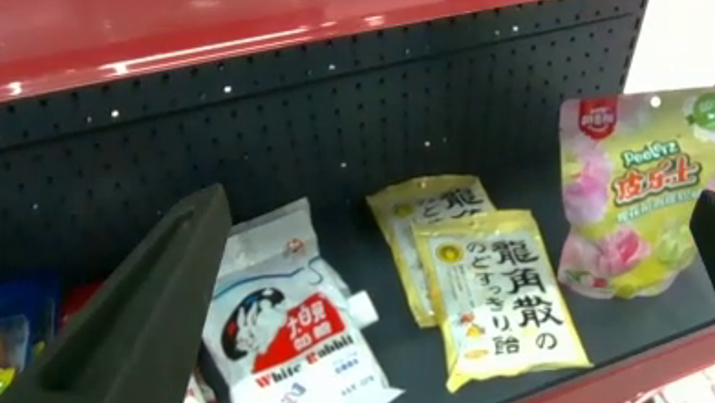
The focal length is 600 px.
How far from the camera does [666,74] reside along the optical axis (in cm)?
71.8

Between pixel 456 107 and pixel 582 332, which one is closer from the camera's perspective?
pixel 582 332

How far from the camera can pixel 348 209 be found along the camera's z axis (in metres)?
0.687

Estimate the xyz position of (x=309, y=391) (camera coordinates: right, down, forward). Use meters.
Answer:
(-0.039, 0.158, 0.497)

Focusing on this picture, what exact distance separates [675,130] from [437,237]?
0.246 metres

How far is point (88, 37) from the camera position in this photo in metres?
0.193

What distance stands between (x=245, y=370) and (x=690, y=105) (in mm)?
441

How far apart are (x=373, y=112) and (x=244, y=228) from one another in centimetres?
17.7

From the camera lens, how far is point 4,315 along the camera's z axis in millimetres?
573

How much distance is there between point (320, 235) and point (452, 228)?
0.472 ft

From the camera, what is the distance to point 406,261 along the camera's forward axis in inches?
23.89

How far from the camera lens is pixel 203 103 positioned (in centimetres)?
57.0

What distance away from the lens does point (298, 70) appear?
57.7 cm

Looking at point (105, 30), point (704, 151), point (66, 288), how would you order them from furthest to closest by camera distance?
point (66, 288), point (704, 151), point (105, 30)

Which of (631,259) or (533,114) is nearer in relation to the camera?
(631,259)

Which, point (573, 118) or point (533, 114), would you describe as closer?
point (573, 118)

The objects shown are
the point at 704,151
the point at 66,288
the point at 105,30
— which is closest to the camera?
the point at 105,30

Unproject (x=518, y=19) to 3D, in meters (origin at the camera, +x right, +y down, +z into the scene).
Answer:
(0.165, -0.185, 0.608)

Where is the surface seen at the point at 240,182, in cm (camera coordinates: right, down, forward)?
(-11.8, -1.8, 63.2)

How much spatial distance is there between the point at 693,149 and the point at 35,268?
2.073 feet

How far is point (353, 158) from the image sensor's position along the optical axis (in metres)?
0.656

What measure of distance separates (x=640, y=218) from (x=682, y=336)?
0.417 feet

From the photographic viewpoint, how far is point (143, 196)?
61.0 centimetres
